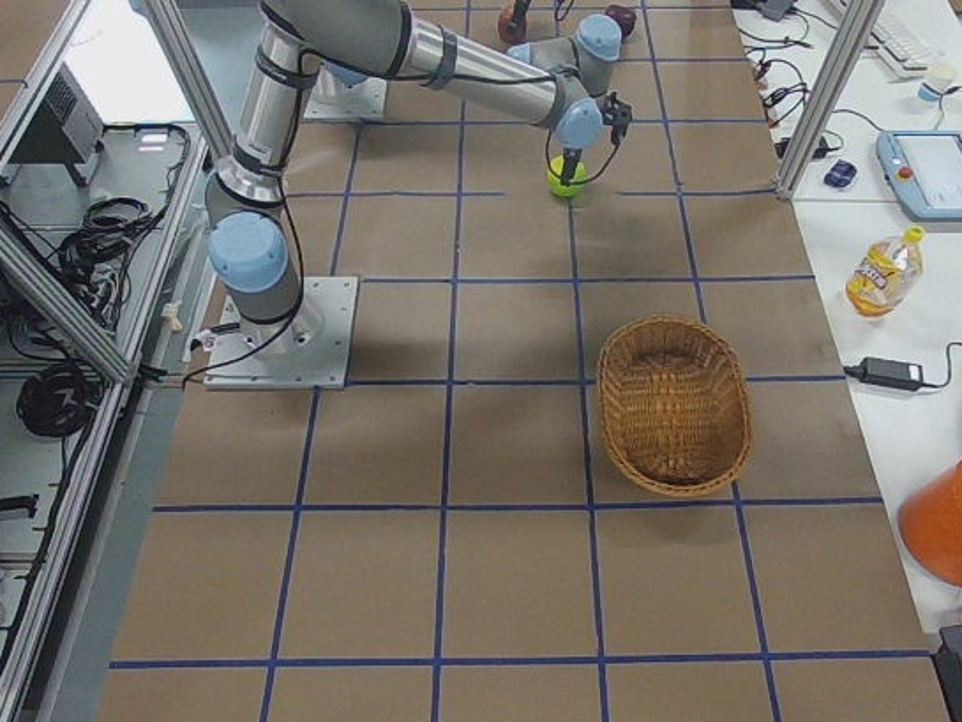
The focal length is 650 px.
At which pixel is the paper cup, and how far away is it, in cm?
(941, 76), 162.7 cm
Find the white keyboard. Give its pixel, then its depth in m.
(894, 43), 1.757 m
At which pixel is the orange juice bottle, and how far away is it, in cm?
(885, 274), 126.2 cm
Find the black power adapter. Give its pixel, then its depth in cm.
(888, 373), 125.5 cm
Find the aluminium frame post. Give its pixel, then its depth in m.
(826, 106), 1.213 m
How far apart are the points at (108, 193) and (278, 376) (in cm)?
171.2
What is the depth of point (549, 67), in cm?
105.0
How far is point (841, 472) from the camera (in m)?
1.085
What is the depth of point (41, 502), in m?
1.776
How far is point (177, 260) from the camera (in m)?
2.283
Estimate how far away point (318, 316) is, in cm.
119.9
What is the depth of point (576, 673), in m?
0.935
